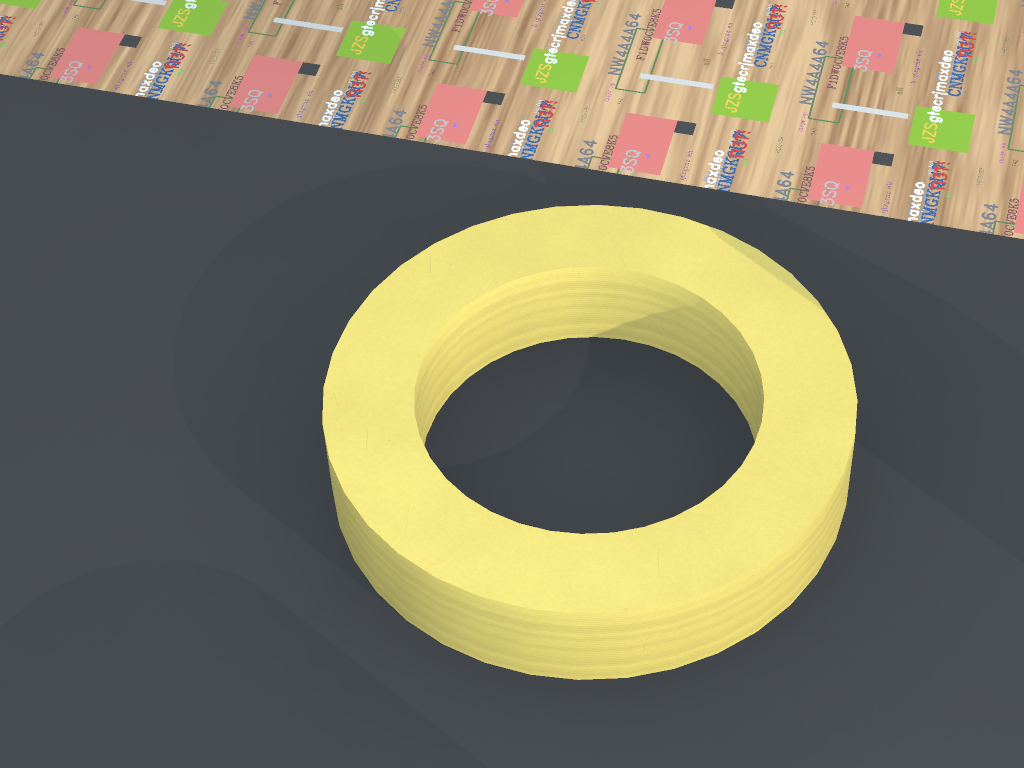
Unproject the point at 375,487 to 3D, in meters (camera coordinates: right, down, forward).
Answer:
(-0.029, 0.022, 0.474)

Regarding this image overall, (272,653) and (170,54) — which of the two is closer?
(272,653)

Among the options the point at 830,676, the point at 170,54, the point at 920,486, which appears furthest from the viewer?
the point at 170,54

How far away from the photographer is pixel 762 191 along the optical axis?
1671 millimetres

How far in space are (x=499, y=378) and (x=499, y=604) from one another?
83 mm

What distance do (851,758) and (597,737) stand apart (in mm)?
52

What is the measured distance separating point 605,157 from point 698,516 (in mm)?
1251

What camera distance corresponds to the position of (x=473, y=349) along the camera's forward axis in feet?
1.70

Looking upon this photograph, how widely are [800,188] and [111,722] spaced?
1.26m

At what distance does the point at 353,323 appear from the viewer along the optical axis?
0.50m

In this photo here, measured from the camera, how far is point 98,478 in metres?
0.51

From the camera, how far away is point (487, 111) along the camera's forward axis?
1.74 meters

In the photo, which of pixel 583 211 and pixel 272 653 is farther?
pixel 583 211

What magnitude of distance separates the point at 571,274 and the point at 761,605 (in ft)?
0.30

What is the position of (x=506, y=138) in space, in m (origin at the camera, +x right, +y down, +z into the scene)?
(-0.004, -0.188, 1.718)

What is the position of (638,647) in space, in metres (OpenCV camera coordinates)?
(0.026, 0.054, 0.461)

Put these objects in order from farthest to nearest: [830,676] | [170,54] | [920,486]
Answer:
[170,54] > [920,486] > [830,676]

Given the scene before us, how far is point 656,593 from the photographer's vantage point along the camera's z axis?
0.45m

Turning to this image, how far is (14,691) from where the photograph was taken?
47.2 centimetres

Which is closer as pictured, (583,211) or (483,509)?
(483,509)

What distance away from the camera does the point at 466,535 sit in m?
0.47

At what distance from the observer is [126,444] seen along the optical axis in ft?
1.69

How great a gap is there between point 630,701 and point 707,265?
10.6 cm
